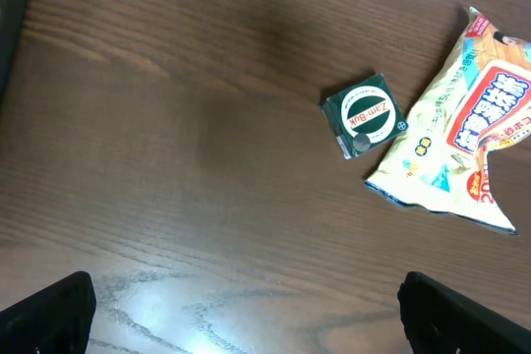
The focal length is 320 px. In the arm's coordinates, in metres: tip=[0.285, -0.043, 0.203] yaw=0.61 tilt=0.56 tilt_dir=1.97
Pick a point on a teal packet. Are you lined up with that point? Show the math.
Teal packet: pixel (361, 109)
Spot straight below the gripper: (213, 233)
Gap right in the picture ≈ 0.136 m
Gap up in the picture ≈ 0.120 m
Picture right, in the arm's axes = (cos(yaw), sin(yaw)) = (cos(0.61), sin(0.61)) = (0.820, 0.573)
Picture up, in the arm's axes = (-sin(yaw), cos(yaw)) = (-0.573, 0.820)
Move = gap right × picture right + gap up × picture up = 0.136 × (0.820, 0.573) + 0.120 × (-0.573, 0.820) = (0.043, 0.176) m
Target = tip + move = (0.285, -0.043) + (0.043, 0.176) = (0.328, 0.133) m
Distance to move = √(0.043² + 0.176²) = 0.181 m
Lined up (within 0.02 m)? 0.181 ≥ 0.02, so no
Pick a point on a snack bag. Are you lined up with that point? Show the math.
Snack bag: pixel (488, 101)
Spot straight below the gripper: (213, 233)
Gap right in the picture ≈ 0.244 m
Gap up in the picture ≈ 0.124 m
Picture right, in the arm's axes = (cos(yaw), sin(yaw)) = (cos(0.61), sin(0.61)) = (0.820, 0.573)
Picture up, in the arm's axes = (-sin(yaw), cos(yaw)) = (-0.573, 0.820)
Move = gap right × picture right + gap up × picture up = 0.244 × (0.820, 0.573) + 0.124 × (-0.573, 0.820) = (0.129, 0.241) m
Target = tip + move = (0.285, -0.043) + (0.129, 0.241) = (0.414, 0.198) m
Distance to move = √(0.129² + 0.241²) = 0.273 m
Lined up (within 0.02 m)? 0.273 ≥ 0.02, so no
